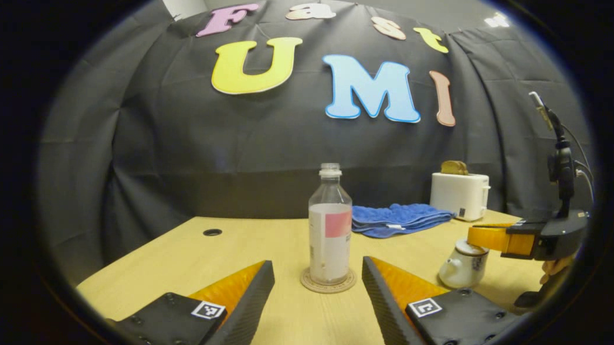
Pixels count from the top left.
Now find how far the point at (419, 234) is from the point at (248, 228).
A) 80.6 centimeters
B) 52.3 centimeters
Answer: B
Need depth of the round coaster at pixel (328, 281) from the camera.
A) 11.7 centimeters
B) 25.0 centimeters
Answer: B
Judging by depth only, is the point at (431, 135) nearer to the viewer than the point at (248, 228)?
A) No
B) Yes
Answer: A
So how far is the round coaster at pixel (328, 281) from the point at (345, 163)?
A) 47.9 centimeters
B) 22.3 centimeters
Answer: A
